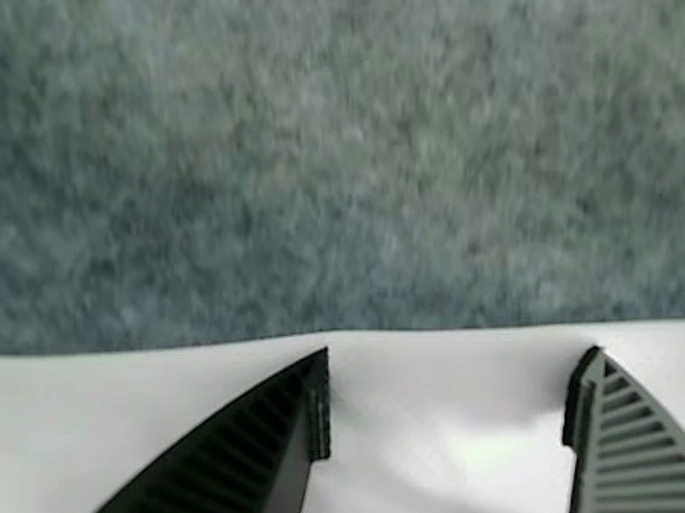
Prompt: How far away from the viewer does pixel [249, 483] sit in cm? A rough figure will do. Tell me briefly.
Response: Its depth is about 10 cm.

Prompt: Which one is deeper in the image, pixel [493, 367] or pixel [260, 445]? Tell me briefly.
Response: Pixel [493, 367], by depth.

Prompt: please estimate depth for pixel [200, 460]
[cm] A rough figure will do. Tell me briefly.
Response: Estimated at 10 cm.

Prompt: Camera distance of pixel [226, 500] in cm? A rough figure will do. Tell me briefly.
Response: The depth is 10 cm.

